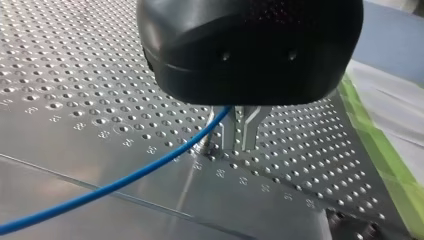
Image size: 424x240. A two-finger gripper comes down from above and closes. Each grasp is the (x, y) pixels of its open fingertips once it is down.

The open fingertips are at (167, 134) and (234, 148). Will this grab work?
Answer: Yes

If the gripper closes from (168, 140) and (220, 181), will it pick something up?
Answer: Yes

